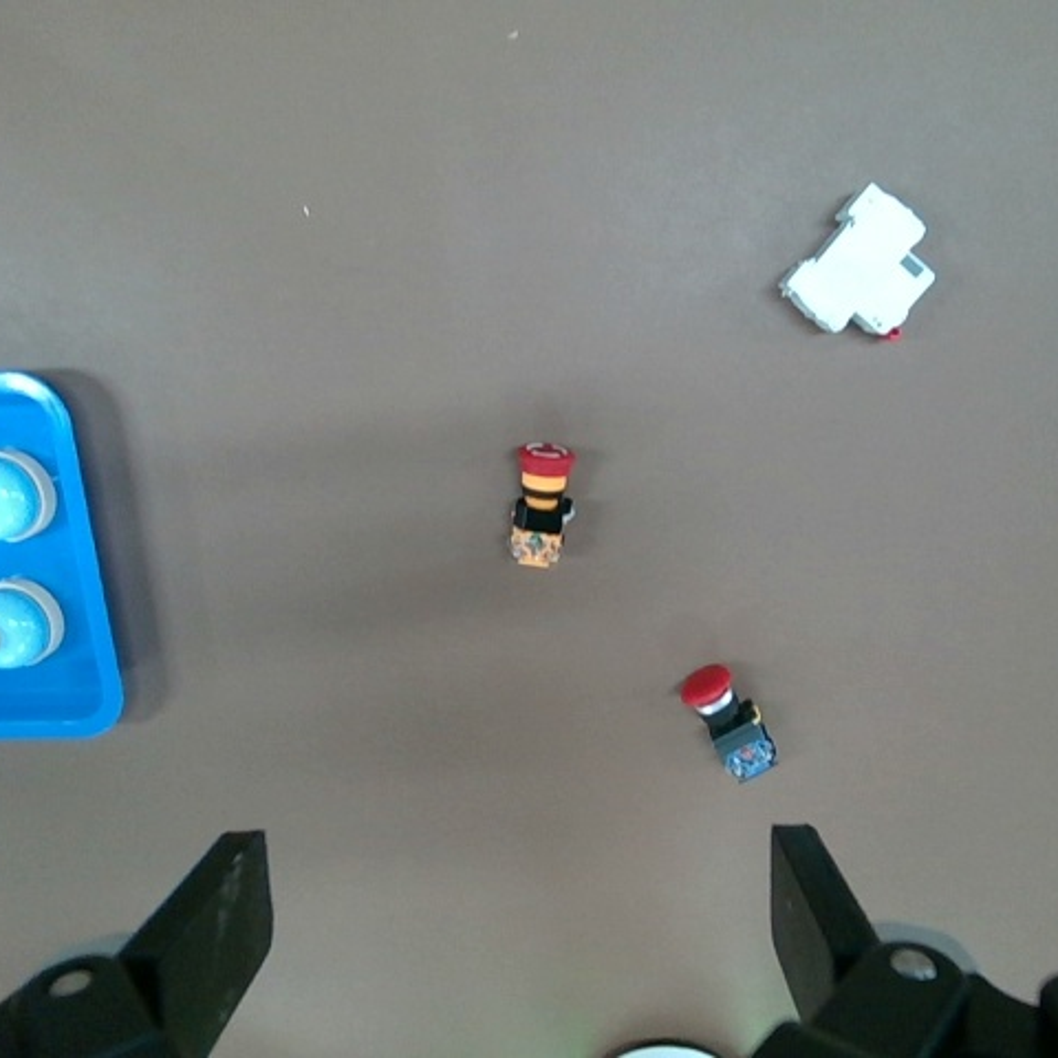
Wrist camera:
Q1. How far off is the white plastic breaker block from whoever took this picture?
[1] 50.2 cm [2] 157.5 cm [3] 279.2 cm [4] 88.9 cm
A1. [1]

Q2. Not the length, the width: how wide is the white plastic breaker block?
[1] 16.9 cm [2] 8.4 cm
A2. [2]

